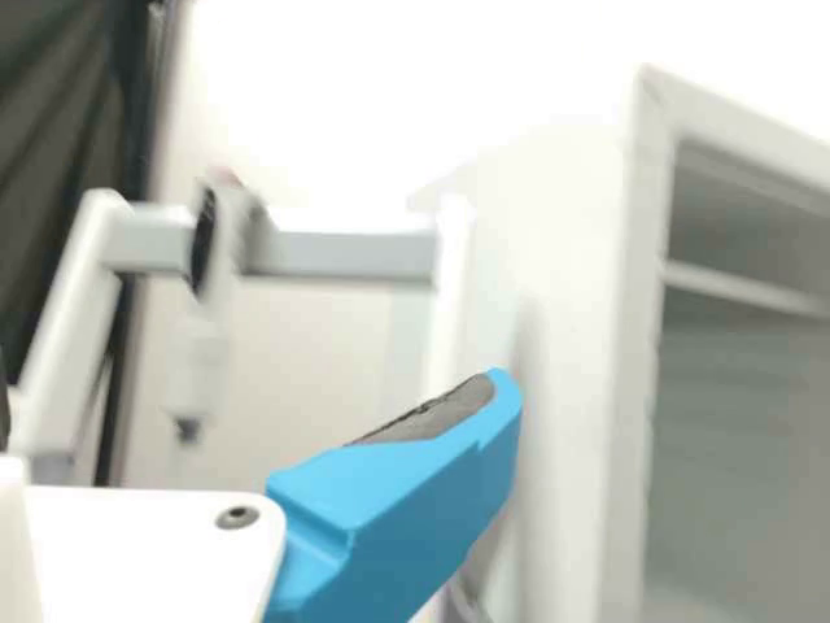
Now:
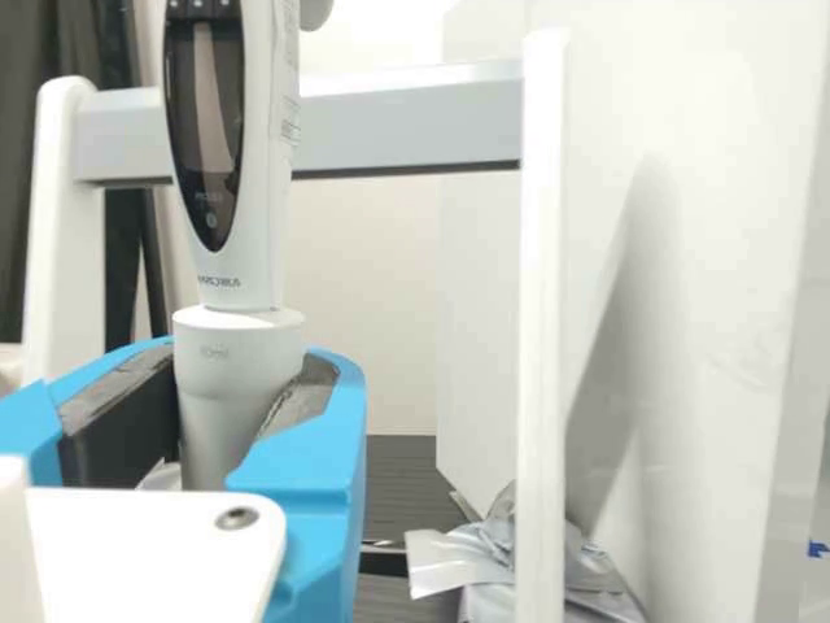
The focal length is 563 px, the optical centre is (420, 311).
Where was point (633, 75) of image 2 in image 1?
[520, 237]
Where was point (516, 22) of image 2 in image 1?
[451, 198]
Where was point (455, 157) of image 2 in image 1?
[390, 273]
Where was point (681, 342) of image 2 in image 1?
[546, 423]
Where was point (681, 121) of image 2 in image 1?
[546, 267]
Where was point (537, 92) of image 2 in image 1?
[448, 237]
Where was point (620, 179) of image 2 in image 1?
[511, 306]
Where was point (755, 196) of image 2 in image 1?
[586, 316]
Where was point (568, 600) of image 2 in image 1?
out of view
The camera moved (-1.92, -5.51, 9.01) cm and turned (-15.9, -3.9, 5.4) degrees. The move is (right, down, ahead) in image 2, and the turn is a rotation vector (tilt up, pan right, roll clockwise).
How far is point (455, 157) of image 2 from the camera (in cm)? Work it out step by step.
Same point in image 1: (390, 273)
Lens distortion: small
With the camera's turn undone = (390, 273) rotated by (15.9, 3.9, -5.4) degrees = (417, 111)
Parallax in y = 111 - 157 = -46 px
Pixels from centre = 111 - 311 = -200 px
Depth = (focal length * move down - pixels from centre * move ahead) / parallax = (563 * (-5.51) - (-200) * 9.01) / (-46) = (-3102.13 - (-1802)) / (-46) = -1300.13 / (-46) = 28.3 cm
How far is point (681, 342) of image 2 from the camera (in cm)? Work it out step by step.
Same point in image 1: (546, 423)
Lens distortion: small
With the camera's turn undone = (546, 423) rotated by (15.9, 3.9, -5.4) degrees = (588, 252)
Parallax in x = 588 - 681 = -93 px
Pixels from centre = 588 - 420 = 168 px
Depth = (focal length * move right - pixels from centre * move ahead) / parallax = (563 * (-1.92) - 168 * 9.01) / (-93) = (-1080.96 - 1513.68) / (-93) = -2594.64 / (-93) = 27.9 cm
